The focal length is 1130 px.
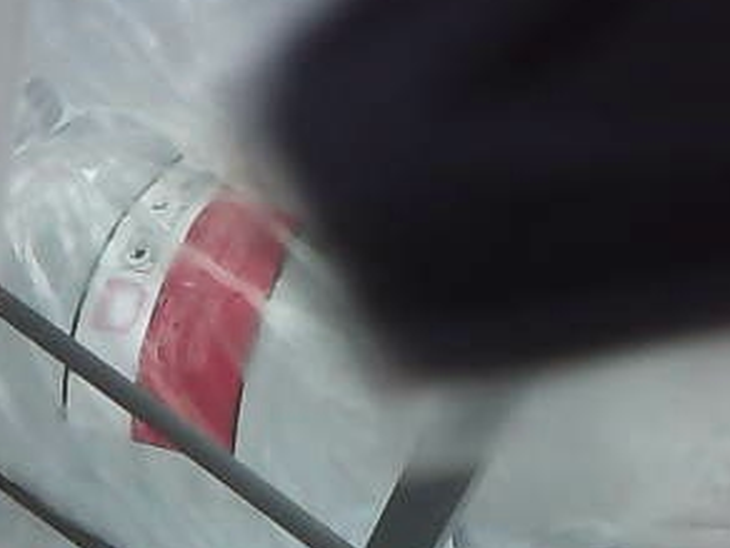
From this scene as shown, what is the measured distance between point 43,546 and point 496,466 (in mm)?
245

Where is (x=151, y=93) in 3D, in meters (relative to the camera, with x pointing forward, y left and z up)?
(0.378, 0.070, 0.059)

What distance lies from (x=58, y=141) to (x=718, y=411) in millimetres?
346

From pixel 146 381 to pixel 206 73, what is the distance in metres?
0.146

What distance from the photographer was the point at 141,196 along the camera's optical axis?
517 mm

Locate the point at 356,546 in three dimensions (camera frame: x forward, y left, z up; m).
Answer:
(0.372, 0.003, -0.091)

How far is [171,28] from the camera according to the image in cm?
36.6

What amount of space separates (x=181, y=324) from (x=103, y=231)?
76 millimetres

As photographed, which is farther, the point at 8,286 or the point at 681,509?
the point at 8,286

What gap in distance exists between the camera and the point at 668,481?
39.1cm

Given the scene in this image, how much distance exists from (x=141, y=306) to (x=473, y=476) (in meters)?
0.202

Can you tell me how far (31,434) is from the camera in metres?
0.493

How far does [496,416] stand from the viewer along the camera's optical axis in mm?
311

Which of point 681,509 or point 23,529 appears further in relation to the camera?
point 23,529

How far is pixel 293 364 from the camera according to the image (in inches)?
16.91

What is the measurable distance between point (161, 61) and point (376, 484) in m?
0.160

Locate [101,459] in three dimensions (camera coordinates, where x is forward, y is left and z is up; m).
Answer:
(0.474, 0.112, -0.078)

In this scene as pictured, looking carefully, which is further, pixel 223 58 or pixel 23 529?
pixel 23 529

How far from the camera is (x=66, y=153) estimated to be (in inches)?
22.07

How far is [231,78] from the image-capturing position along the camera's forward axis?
0.367 metres

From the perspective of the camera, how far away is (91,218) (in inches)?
20.45
